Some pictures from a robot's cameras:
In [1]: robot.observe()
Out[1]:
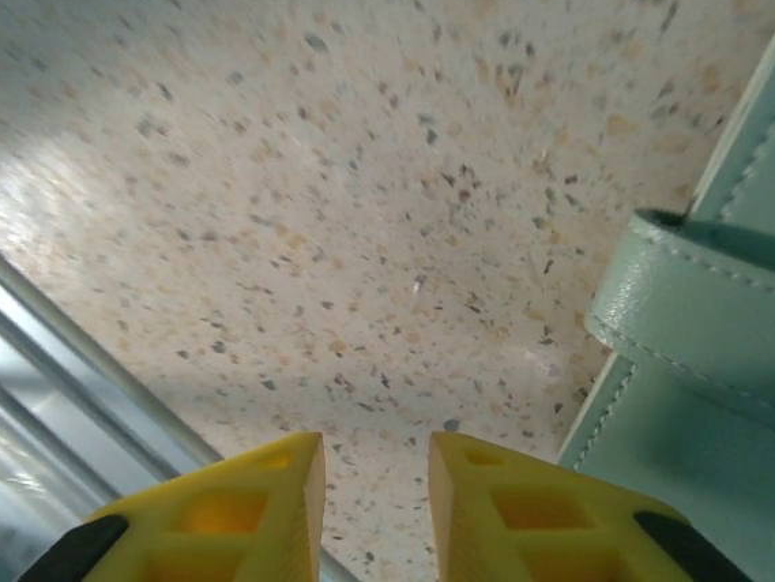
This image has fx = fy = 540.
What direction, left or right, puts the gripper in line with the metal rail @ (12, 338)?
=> left
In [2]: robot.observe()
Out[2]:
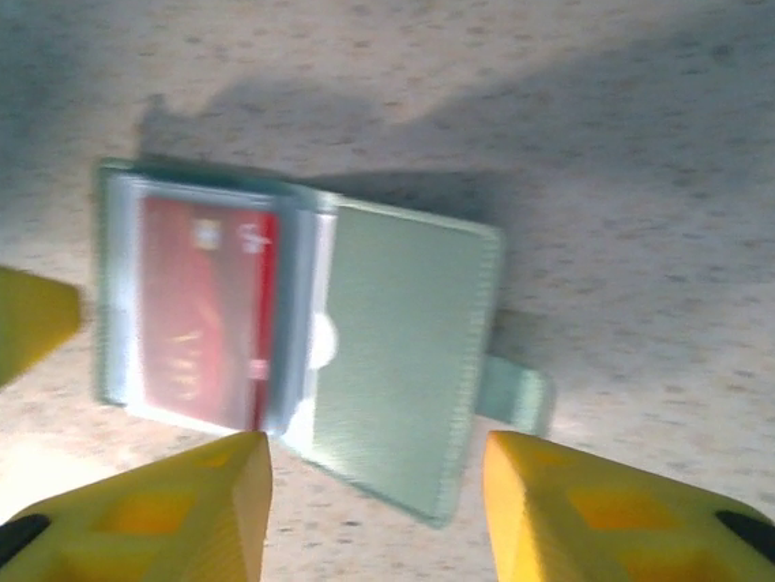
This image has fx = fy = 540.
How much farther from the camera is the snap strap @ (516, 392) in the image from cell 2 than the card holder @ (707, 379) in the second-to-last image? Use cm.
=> 10.6cm
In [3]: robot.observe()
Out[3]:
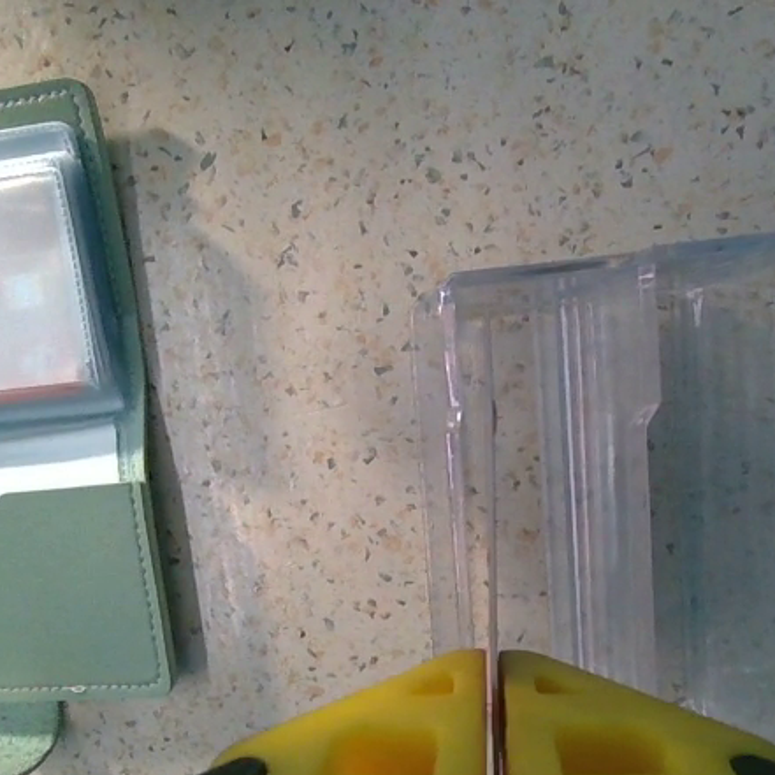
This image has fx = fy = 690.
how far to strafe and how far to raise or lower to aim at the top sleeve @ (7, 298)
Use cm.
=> 12.1cm to the left; 2.6cm up
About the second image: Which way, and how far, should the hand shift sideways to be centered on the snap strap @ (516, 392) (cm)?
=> 5.0cm to the right
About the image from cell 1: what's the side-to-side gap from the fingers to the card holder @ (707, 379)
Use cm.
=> 5.0cm to the right
